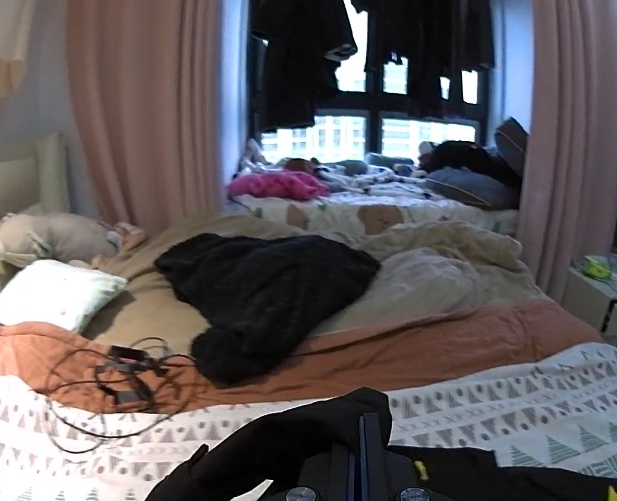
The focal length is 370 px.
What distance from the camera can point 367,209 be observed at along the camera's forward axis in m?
1.529

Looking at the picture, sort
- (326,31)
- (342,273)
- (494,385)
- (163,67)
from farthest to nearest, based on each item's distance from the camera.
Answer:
1. (326,31)
2. (163,67)
3. (342,273)
4. (494,385)

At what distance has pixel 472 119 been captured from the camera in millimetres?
2290

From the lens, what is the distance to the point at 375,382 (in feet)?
2.277

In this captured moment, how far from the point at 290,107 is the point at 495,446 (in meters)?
1.645

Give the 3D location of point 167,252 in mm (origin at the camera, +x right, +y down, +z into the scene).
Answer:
(-437, -8, 1078)

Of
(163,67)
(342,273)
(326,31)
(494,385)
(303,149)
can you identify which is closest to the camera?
(494,385)

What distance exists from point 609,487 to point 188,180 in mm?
1556

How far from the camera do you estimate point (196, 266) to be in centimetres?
100.7

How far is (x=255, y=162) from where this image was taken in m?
2.224

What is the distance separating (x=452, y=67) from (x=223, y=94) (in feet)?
3.626

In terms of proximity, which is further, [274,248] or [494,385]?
[274,248]

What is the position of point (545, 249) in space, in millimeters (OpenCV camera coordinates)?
(1049, -53, 1383)

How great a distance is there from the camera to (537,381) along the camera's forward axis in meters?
0.629

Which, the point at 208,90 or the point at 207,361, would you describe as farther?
the point at 208,90

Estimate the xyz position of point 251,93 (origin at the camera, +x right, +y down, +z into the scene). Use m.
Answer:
(-0.376, -1.013, 2.161)

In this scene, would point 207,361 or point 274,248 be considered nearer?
point 207,361

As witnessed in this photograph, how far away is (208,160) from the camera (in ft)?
4.494

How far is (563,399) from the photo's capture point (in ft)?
1.867

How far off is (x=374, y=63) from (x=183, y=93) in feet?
4.131

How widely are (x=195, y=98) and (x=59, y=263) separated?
0.761 meters

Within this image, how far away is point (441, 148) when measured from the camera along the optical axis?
189.2cm

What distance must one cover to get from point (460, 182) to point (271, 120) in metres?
0.949
